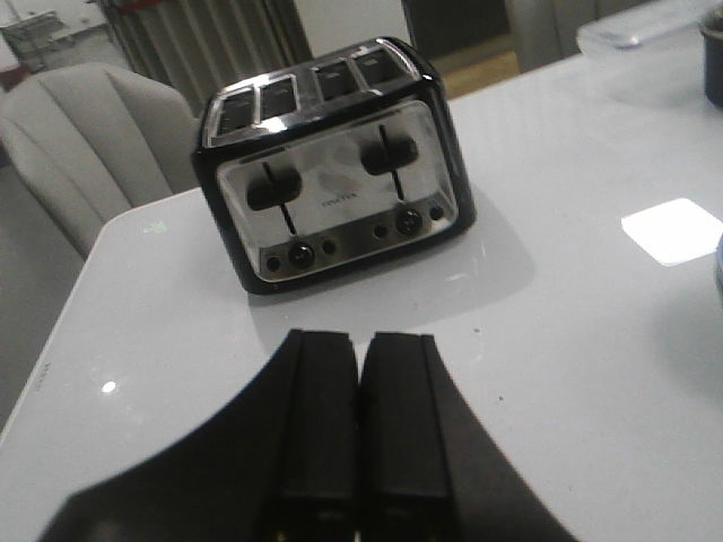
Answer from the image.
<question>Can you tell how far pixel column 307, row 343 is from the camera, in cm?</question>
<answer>The camera is 11.1 cm from pixel column 307, row 343.</answer>
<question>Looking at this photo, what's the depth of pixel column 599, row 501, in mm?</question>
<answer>Around 331 mm.</answer>
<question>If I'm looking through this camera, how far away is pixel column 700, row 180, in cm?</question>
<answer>Its depth is about 57.1 cm.</answer>
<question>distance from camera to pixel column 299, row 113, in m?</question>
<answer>0.539 m from the camera.</answer>
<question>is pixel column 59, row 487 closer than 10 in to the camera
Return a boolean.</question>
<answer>false</answer>
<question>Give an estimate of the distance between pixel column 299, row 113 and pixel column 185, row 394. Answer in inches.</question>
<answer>It's about 11.3 in.</answer>
